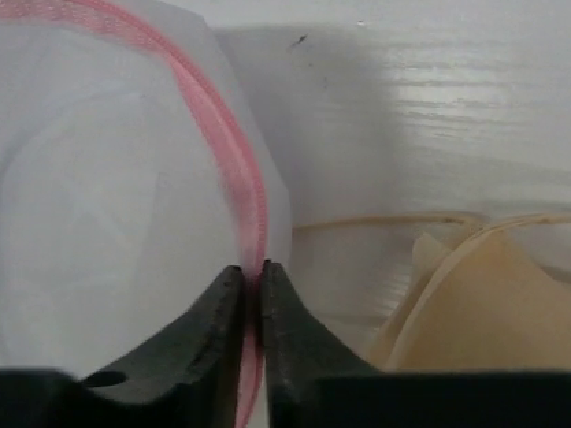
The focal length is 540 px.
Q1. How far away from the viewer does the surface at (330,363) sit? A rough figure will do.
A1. about 0.08 m

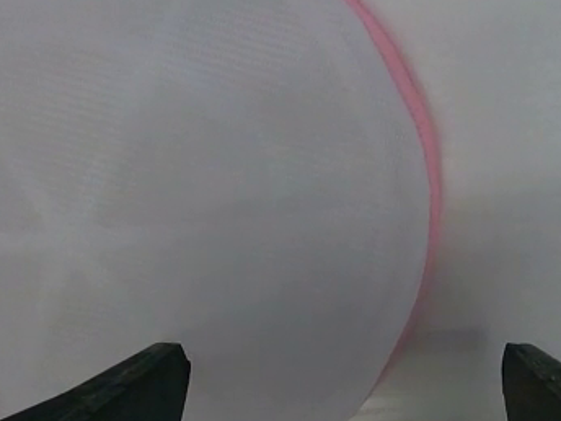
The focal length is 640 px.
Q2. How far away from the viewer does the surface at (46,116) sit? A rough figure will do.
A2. about 0.18 m

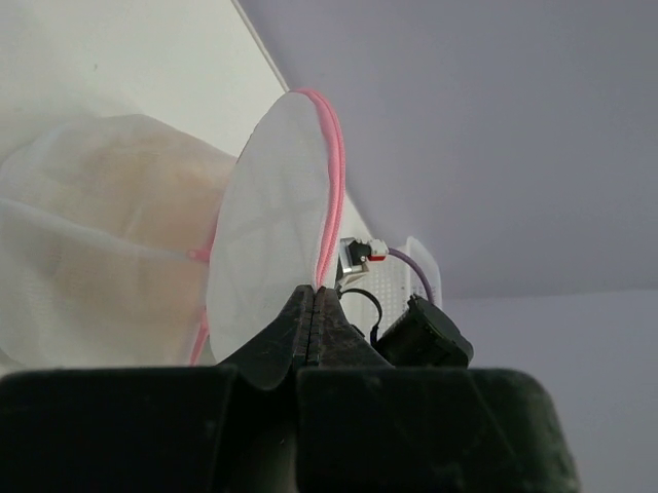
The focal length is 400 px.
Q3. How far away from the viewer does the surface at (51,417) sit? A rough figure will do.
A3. about 0.03 m

